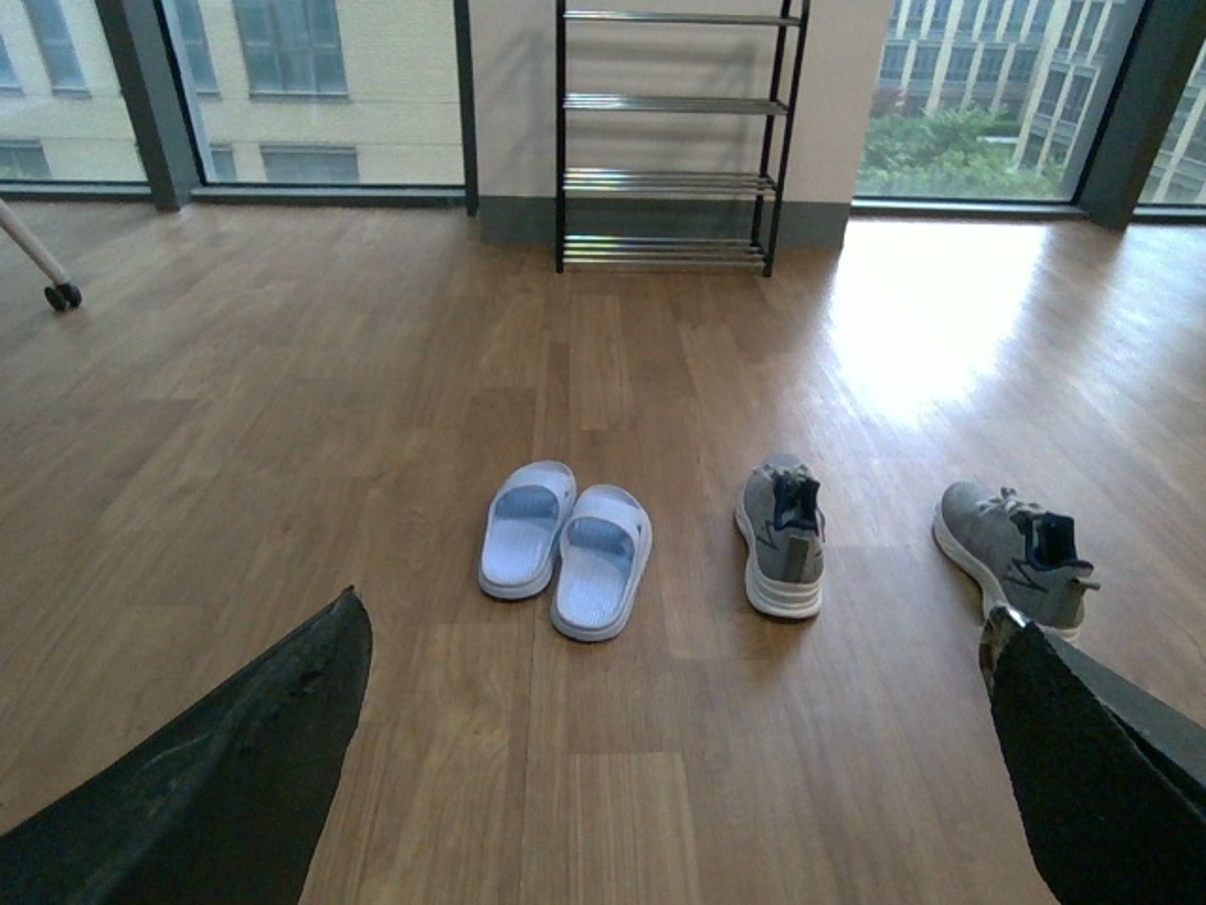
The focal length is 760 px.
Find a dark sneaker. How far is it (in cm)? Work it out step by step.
Location: (1007, 542)
Endpoints: (933, 521), (1082, 593)
Size in pixels = √((1082 - 933)² + (593 - 521)²) = 165 px
True size ≈ 19.0 cm
Depth = focal length × true size / size in pixels = 760 × 19.0 / 165 = 87.5 cm
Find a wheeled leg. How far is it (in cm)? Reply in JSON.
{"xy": [65, 296], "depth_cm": 148.9}
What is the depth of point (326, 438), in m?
1.092
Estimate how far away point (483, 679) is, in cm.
72.7
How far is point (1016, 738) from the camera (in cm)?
9.1
